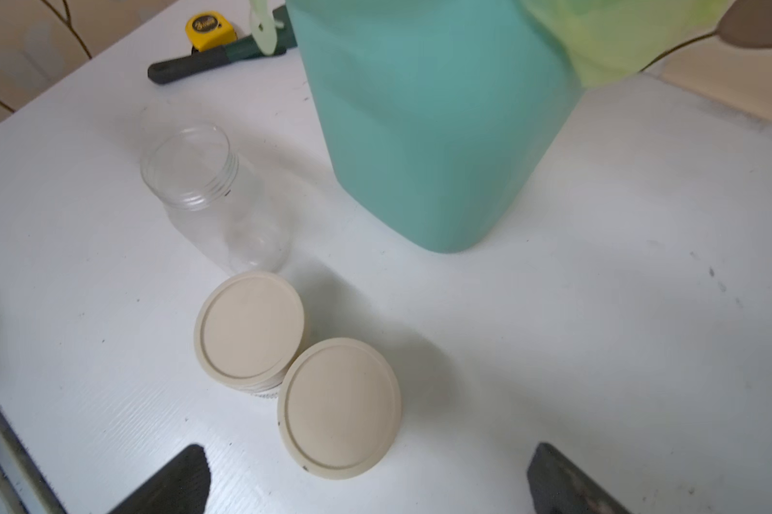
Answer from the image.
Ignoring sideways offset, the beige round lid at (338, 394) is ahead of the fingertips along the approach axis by 0.097 m.
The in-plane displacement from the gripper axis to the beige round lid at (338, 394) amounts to 0.018 m to the left and 0.071 m down.
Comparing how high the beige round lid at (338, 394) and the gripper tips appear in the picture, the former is higher.
